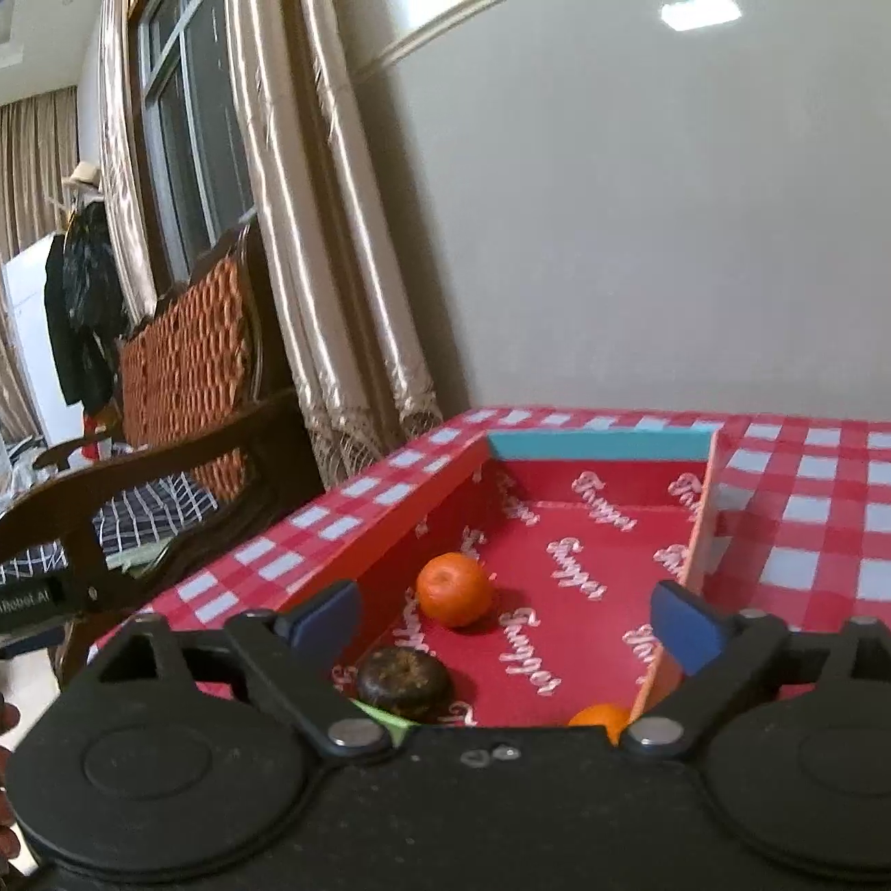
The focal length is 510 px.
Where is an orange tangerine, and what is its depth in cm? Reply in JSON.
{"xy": [454, 590], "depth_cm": 24.9}
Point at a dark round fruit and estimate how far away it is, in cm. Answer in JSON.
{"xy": [402, 682], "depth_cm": 19.6}
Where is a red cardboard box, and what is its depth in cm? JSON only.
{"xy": [452, 494], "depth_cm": 32.7}
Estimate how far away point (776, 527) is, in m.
0.277
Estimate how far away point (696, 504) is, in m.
0.311
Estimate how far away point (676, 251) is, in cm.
46.0
